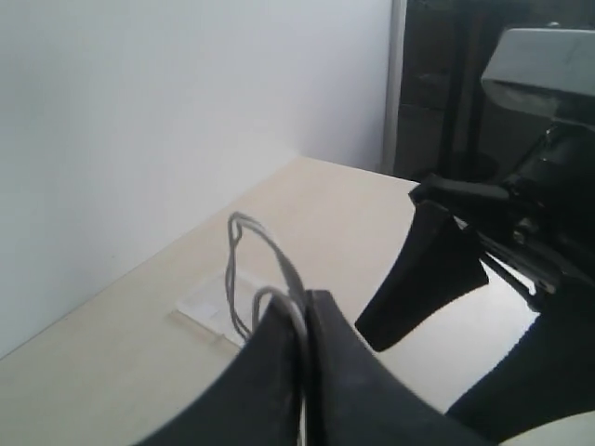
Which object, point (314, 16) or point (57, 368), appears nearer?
point (57, 368)

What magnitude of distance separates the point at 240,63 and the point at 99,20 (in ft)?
0.961

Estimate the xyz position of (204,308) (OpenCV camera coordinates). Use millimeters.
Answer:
(-132, 155, 664)

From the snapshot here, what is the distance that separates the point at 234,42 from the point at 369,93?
66.7 cm

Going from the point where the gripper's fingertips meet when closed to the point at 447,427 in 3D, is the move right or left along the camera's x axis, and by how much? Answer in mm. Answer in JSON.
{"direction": "right", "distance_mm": 18}

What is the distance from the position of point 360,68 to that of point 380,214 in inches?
22.40

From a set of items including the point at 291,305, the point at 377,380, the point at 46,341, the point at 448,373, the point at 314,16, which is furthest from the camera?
the point at 314,16

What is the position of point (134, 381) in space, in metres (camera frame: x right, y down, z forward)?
(-0.197, 0.219, 0.564)

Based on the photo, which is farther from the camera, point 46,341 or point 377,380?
point 46,341

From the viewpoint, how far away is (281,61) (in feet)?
3.111

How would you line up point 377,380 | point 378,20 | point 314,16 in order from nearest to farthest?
point 377,380, point 314,16, point 378,20

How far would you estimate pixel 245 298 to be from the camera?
2.228 ft

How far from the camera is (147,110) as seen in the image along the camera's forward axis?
68.8cm

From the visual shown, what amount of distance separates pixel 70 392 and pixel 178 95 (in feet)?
1.458

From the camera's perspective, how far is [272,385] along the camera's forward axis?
0.244 feet

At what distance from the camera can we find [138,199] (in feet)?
2.370

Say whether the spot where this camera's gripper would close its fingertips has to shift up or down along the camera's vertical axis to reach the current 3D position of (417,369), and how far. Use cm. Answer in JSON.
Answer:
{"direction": "down", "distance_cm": 17.2}

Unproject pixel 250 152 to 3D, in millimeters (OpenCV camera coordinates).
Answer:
(-93, -102, 939)

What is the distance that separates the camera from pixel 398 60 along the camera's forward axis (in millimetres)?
1468

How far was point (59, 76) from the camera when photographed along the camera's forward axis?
56.3 cm

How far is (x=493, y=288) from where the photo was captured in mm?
685

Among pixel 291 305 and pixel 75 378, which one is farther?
pixel 75 378

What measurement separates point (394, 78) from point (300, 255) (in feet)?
3.075

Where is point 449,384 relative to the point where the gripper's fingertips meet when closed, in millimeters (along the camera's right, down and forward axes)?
(179, 183, 424)

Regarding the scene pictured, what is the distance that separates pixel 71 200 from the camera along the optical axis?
623mm

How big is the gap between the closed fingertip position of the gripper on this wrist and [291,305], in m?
0.017
